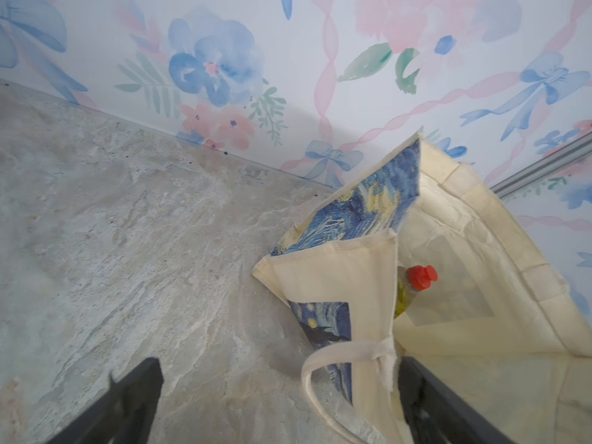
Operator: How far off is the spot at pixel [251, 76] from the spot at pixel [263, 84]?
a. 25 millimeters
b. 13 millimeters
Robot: a
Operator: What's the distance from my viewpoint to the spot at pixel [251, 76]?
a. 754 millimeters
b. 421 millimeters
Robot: b
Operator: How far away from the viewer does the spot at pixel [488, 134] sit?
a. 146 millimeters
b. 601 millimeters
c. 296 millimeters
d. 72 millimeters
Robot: b
